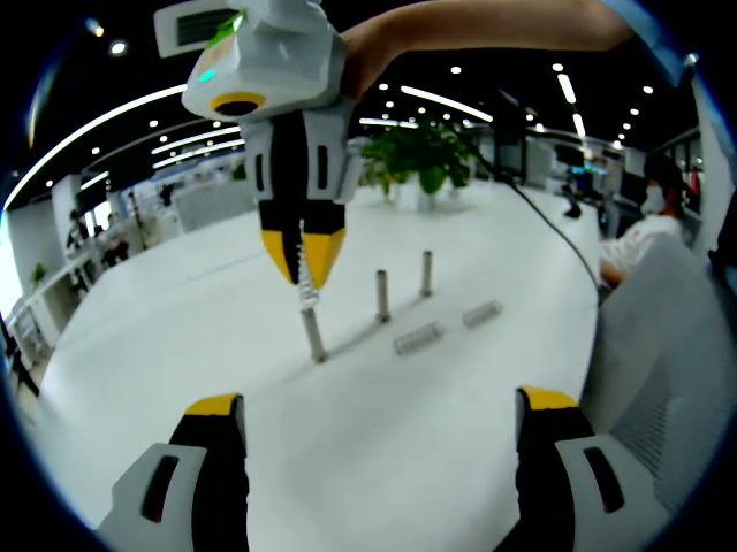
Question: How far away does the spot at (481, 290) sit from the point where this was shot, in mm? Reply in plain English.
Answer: From the lens, the spot at (481, 290) is about 312 millimeters away.

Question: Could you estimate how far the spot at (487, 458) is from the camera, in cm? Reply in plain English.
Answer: The spot at (487, 458) is at a depth of 12.2 centimeters.

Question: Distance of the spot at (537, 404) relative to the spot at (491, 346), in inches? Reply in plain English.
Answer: The 3D distance between the spot at (491, 346) and the spot at (537, 404) comes to 6.0 inches.

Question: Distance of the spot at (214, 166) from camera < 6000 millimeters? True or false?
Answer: True

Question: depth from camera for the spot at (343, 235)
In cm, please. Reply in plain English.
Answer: In this image, the depth of the spot at (343, 235) is roughly 15.6 centimeters.

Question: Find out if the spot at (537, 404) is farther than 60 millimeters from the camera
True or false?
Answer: True

